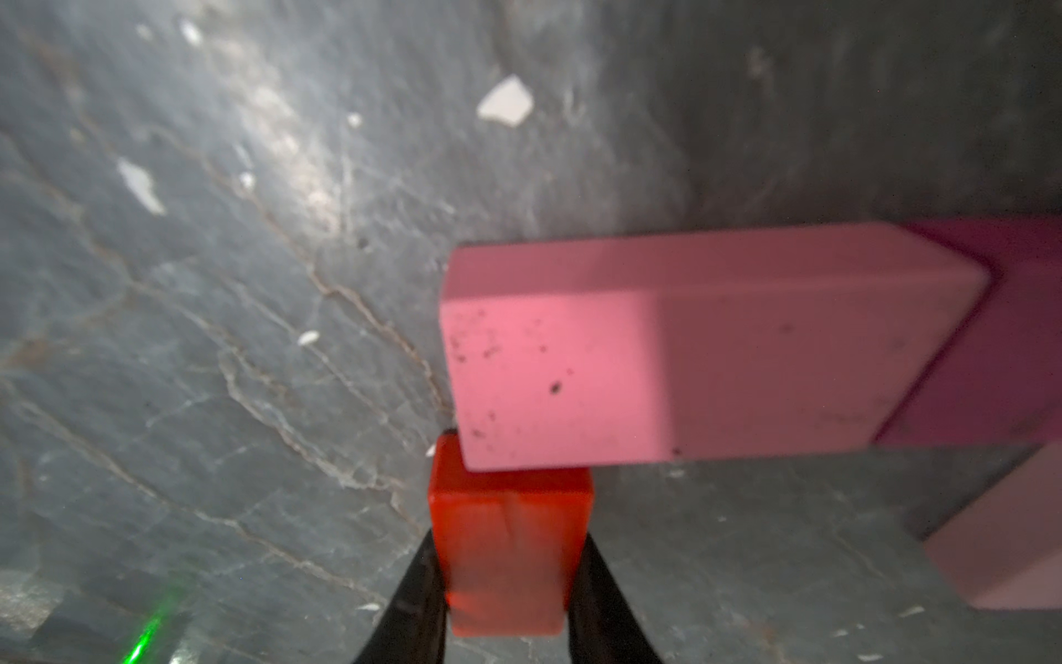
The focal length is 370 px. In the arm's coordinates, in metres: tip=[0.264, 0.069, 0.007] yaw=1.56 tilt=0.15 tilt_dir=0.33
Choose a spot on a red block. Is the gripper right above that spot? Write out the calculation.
Red block: pixel (510, 522)
Going straight down, the gripper lands at: (514, 544)
Offset right in the image ≈ -0.001 m
Offset up in the image ≈ 0.029 m
Image right, in the arm's axes = (cos(yaw), sin(yaw)) = (cos(1.56), sin(1.56)) = (0.011, 1.000)
Image up, in the arm's axes = (-sin(yaw), cos(yaw)) = (-1.000, 0.011)
Move = offset right · image right + offset up · image up = -0.001 · (0.011, 1.000) + 0.029 · (-1.000, 0.011) = (-0.029, -0.001) m
New position = tip + move = (0.264, 0.069) + (-0.029, -0.001) = (0.235, 0.068) m
Length of the move = √((-0.029)² + (-0.001)²) = 0.029 m
Lined up (within 0.02 m)? 0.029 ≥ 0.02, so no
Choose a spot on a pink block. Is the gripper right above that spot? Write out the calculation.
Pink block: pixel (650, 365)
Going straight down, the gripper lands at: (514, 544)
Offset right in the image ≈ 0.016 m
Offset up in the image ≈ 0.066 m
Image right, in the arm's axes = (cos(yaw), sin(yaw)) = (cos(1.56), sin(1.56)) = (0.011, 1.000)
Image up, in the arm's axes = (-sin(yaw), cos(yaw)) = (-1.000, 0.011)
Move = offset right · image right + offset up · image up = 0.016 · (0.011, 1.000) + 0.066 · (-1.000, 0.011) = (-0.066, 0.017) m
New position = tip + move = (0.264, 0.069) + (-0.066, 0.017) = (0.198, 0.086) m
Length of the move = √((-0.066)² + 0.017²) = 0.068 m
Lined up (within 0.02 m)? 0.068 ≥ 0.02, so no
